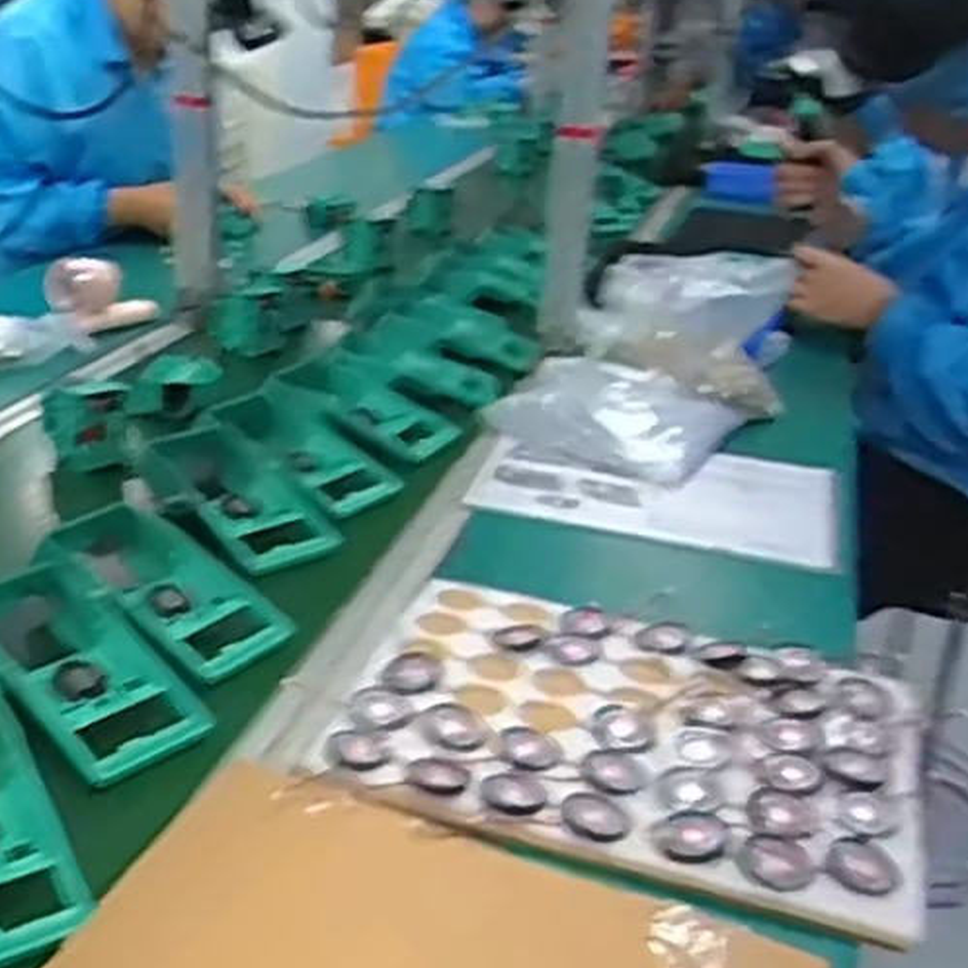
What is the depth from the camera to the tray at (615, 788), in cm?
72.8
